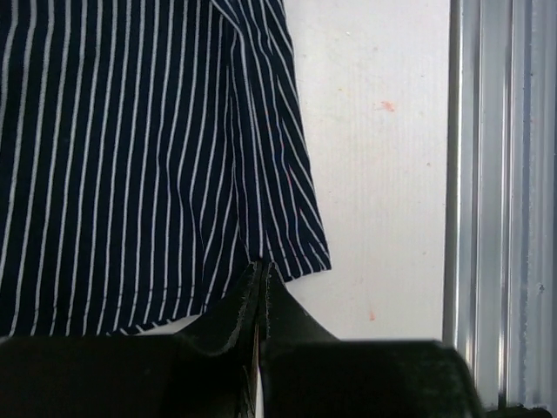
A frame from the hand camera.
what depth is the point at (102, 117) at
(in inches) roughly 6.4 inches
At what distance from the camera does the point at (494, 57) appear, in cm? roughly 23.8 centimeters
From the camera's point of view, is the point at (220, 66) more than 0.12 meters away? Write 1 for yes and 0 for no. 1
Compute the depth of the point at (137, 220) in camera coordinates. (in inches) roughly 6.6 inches
